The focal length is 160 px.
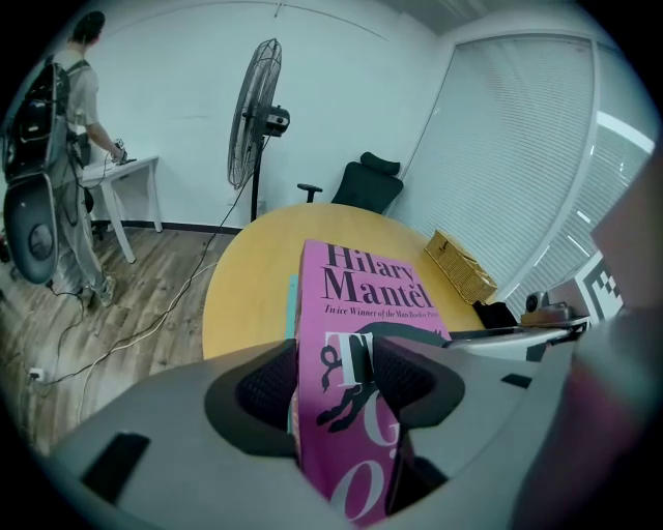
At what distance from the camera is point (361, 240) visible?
1.493 ft

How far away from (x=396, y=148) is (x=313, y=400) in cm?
159.0

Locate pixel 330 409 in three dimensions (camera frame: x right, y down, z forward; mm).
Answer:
(0, 85, 72)

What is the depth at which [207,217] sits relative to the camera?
1.242 meters

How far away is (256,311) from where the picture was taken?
0.190 metres

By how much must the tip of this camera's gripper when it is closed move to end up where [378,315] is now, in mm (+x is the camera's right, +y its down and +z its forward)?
(29, -13, 7)

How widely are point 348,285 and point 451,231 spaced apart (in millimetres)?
962

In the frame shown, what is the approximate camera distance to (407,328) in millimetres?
118

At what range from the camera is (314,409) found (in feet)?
0.228

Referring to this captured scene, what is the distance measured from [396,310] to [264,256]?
0.787ft

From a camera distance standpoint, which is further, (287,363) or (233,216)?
(233,216)

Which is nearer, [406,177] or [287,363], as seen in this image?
[287,363]

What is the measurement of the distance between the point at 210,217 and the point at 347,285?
1.691 meters

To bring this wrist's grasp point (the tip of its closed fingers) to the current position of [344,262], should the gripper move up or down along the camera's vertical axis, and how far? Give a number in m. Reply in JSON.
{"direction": "up", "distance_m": 0.055}

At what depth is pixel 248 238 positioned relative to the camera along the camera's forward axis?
0.984 feet

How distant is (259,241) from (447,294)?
0.503 meters

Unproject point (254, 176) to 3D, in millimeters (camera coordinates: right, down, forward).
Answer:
(-442, -505, 773)

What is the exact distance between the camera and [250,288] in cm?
21.4

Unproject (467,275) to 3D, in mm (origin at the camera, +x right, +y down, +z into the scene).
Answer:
(421, 36, 394)

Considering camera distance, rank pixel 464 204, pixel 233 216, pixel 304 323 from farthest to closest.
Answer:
pixel 233 216 → pixel 464 204 → pixel 304 323

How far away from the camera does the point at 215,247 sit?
1.233m

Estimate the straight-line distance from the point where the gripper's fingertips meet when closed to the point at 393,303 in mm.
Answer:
52

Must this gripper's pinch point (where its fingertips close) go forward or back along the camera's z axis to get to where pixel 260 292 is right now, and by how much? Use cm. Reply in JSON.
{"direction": "forward", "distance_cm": 10.5}

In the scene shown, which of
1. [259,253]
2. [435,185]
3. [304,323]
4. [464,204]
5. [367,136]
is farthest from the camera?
[367,136]

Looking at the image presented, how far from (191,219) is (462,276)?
200.6 centimetres

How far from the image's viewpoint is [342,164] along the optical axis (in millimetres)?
1208

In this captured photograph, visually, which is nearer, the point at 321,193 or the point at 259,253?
the point at 259,253
